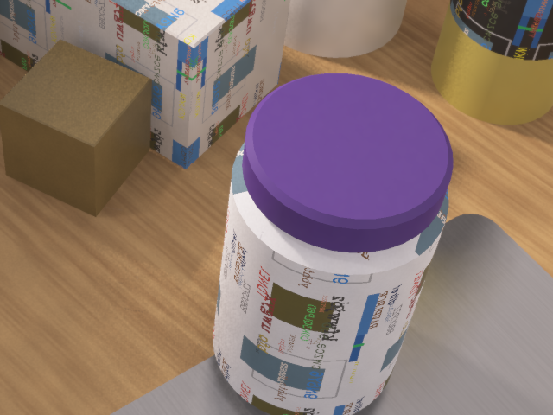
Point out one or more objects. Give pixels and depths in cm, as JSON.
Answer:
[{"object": "jar", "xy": [327, 242], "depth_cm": 32.5}]

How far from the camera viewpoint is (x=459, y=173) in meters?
0.492

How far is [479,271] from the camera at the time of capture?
18.06 inches

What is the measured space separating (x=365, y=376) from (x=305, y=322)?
44mm

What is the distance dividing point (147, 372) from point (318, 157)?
0.408 feet

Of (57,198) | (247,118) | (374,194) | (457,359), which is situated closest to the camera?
(374,194)

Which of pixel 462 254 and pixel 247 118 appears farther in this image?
pixel 247 118

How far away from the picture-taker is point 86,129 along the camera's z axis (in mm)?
427

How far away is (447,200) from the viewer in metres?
0.353

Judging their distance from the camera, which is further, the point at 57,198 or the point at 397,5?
the point at 397,5

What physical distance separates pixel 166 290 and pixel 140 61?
0.297ft

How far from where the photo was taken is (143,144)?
470 millimetres

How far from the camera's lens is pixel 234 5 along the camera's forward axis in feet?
1.442

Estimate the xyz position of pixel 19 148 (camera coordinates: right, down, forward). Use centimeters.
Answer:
(-10.1, -2.3, 44.6)

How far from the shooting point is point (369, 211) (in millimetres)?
322

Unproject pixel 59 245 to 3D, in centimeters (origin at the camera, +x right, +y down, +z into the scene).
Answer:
(-8.5, 1.5, 44.5)

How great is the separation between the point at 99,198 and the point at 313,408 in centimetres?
12.5

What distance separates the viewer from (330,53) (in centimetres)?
52.8
